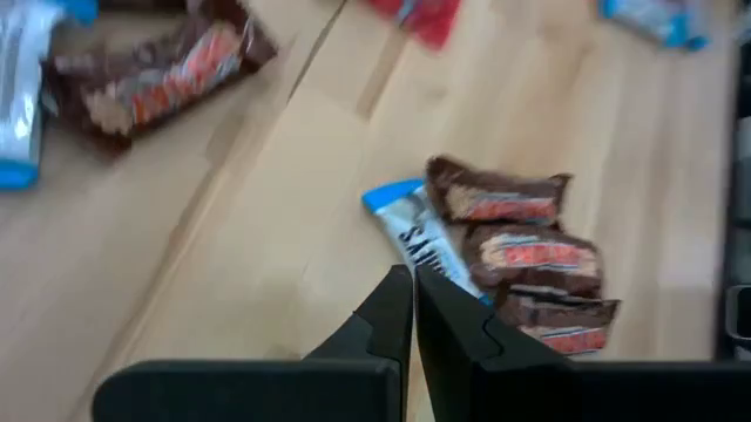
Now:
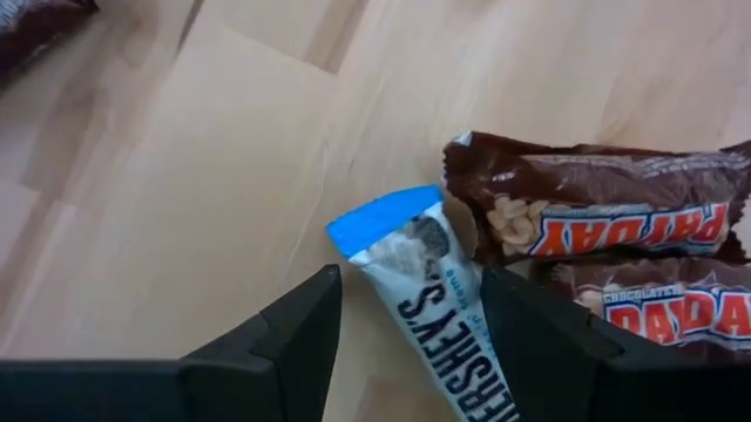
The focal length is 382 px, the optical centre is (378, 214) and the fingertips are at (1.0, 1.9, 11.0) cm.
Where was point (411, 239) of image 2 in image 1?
[407, 203]
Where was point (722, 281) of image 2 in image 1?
[554, 238]
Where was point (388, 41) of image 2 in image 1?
[396, 107]
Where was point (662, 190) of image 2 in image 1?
[524, 189]
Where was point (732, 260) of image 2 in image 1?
[557, 230]
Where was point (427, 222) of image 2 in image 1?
[415, 196]
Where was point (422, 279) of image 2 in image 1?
[412, 222]
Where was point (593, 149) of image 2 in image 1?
[494, 170]
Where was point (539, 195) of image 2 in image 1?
[471, 184]
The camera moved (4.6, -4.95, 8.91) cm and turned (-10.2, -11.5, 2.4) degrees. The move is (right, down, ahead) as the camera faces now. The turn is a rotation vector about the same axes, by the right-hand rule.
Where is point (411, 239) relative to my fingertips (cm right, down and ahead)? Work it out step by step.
Match in image 1: (407, 203)
Lens distortion: small
With the camera's turn undone = (407, 203) rotated by (10.2, 11.5, -2.4) degrees = (486, 129)
Shift in y = 129 - 239 = -110 px
Pixels from centre = 129 - 214 = -85 px
Depth = (focal length × move down - pixels from centre × move ahead) / shift = (382 × (-4.95) - (-85) × 8.91) / (-110) = (-1890.9 - (-757.35)) / (-110) = -1133.55 / (-110) = 10.3 cm
Right of the camera = (x - centre x) × depth / focal length = (411 - 378) × 10.3 / 382 = 0.9 cm
Down from the camera = (y - centre y) × depth / focal length = (239 - 214) × 10.3 / 382 = 0.7 cm
Offset = (right, down, depth) - fingertips = (0.9, 0.7, 10.3) - (1.0, 1.9, 11.0) = (-0.1, -1.2, -0.7) cm
If I closed now, would that point be between the fingertips? maybe
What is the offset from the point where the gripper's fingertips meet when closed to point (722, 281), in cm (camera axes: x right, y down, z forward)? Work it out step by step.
Match in image 1: (554, 238)
Lens distortion: small
With the camera's turn undone = (554, 238) rotated by (10.2, 11.5, -2.4) degrees = (659, 158)
Shift in y = 158 - 281 = -123 px
Pixels from centre = 158 - 214 = -56 px
Depth = (focal length × move down - pixels from centre × move ahead) / shift = (382 × (-4.95) - (-56) × 8.91) / (-123) = (-1890.9 - (-498.96)) / (-123) = -1391.94 / (-123) = 11.3 cm
Right of the camera = (x - centre x) × depth / focal length = (722 - 378) × 11.3 / 382 = 10.2 cm
Down from the camera = (y - centre y) × depth / focal length = (281 - 214) × 11.3 / 382 = 2.0 cm
Offset = (right, down, depth) - fingertips = (10.2, 2.0, 11.3) - (1.0, 1.9, 11.0) = (9.2, 0.1, 0.3) cm
If I closed now, would that point be between the fingertips? no
